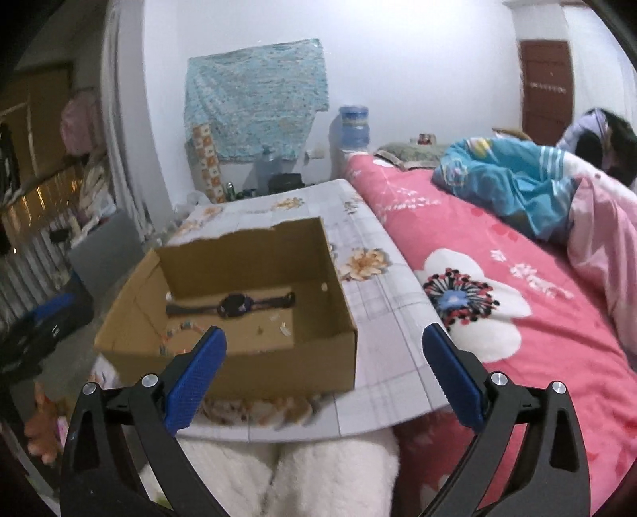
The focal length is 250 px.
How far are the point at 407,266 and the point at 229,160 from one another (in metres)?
2.160

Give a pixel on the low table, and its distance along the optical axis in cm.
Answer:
[382,318], 33.4 cm

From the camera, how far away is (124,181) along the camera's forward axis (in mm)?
1376

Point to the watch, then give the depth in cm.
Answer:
[235,304], 36.1 cm

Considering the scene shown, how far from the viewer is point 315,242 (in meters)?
0.363

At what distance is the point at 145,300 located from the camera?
12.08 inches

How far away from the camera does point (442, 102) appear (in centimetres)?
181.4

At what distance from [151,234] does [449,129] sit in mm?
2868

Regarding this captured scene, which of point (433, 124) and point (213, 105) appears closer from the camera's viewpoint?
point (213, 105)

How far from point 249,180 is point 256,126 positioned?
20.88 inches

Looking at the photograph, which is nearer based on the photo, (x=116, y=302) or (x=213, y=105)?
(x=116, y=302)

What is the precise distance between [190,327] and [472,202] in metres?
0.716

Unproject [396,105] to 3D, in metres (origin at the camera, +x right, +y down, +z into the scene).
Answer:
(0.650, -1.442, 1.853)

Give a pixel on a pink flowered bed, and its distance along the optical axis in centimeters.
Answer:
(497, 302), 30.7 centimeters

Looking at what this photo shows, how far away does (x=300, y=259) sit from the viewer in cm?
37.8

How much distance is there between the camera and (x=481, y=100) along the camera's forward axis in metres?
1.769

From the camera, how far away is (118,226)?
4.124 feet

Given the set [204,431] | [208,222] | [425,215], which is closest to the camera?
[204,431]

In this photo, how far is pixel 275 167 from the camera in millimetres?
2145

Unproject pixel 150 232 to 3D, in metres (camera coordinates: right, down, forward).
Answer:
(-1.386, -0.230, 1.570)
